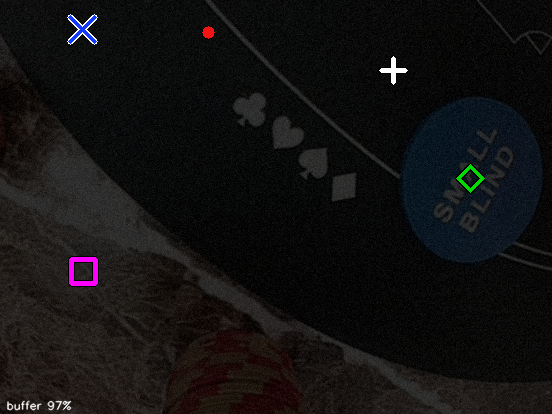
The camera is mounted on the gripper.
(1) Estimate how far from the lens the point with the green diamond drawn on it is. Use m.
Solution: 0.117 m
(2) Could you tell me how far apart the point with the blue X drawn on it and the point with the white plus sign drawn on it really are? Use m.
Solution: 0.083 m
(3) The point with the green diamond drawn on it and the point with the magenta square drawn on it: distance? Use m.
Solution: 0.116 m
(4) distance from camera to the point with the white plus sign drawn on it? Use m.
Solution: 0.112 m
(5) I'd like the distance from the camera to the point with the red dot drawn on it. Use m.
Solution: 0.105 m
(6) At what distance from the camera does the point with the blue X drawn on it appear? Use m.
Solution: 0.101 m
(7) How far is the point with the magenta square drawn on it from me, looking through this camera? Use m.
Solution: 0.119 m
